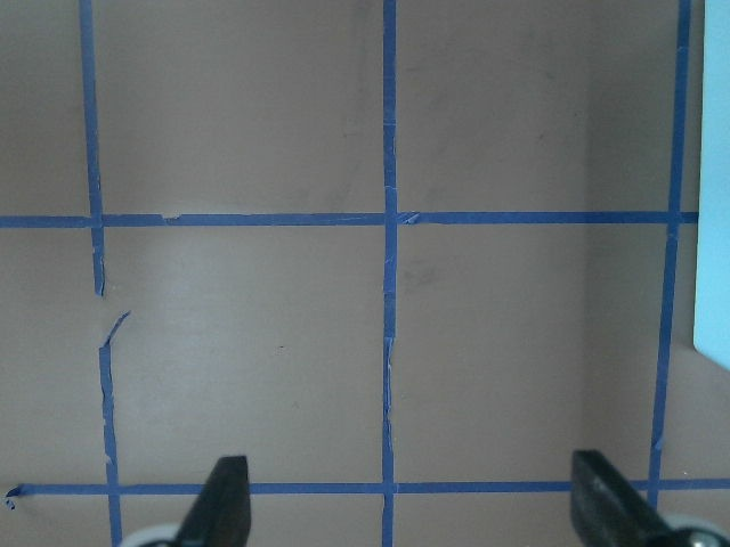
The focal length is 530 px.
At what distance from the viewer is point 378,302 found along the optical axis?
0.456 metres

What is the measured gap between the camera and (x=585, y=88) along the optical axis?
1.415ft

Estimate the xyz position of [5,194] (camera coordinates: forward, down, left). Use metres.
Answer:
(0.441, -0.066, 0.302)

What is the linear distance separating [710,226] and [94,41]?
51.9 centimetres

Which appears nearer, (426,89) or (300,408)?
(426,89)

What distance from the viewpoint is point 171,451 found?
1.553ft

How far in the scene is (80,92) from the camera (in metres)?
0.429

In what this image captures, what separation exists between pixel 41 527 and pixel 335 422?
29.0 centimetres

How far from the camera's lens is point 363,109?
43.3 centimetres

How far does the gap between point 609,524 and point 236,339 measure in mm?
377

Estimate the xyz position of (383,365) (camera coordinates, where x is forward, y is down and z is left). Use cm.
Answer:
(46.3, 8.0, -1.4)

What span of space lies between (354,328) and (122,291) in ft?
0.657

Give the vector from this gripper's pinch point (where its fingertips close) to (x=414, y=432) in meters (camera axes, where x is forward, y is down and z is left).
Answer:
(0.312, 0.084, -0.030)

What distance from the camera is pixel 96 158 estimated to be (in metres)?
0.437

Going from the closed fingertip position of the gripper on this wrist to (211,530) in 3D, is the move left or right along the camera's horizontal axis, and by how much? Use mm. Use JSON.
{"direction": "left", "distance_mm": 45}

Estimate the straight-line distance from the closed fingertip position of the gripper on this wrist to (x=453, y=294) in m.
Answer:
0.304

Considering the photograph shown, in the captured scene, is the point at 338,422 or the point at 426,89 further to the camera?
the point at 338,422

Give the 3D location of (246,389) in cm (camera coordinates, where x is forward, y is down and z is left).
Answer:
(46.6, 10.2, 10.6)

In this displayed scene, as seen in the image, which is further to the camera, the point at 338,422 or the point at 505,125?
the point at 338,422

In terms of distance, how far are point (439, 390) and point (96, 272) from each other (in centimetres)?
31.2

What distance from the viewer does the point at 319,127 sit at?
435 millimetres

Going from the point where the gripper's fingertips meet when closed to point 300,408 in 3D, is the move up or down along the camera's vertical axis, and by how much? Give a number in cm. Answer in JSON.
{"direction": "down", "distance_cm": 6.2}

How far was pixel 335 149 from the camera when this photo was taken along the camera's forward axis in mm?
437

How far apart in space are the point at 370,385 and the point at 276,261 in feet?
0.445

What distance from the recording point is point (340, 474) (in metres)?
0.477
